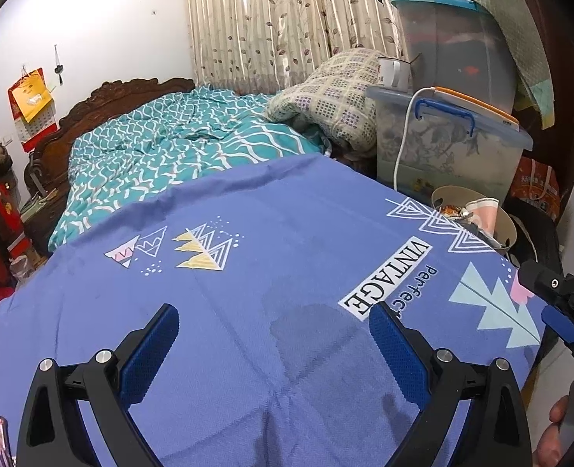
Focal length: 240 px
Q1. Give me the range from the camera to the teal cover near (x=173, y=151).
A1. Depth: 870 mm.

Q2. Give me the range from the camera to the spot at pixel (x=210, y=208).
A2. Depth: 454 mm.

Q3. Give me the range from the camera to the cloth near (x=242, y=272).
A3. Depth: 299 mm.

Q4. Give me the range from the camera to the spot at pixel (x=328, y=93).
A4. Depth: 624 mm.

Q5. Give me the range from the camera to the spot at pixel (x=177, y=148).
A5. Depth: 937 mm.

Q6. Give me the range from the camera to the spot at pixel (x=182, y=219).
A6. Depth: 435 mm.

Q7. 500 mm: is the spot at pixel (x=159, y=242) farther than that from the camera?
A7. No

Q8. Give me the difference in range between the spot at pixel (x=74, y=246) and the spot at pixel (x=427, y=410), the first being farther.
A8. Roughly 332 mm.

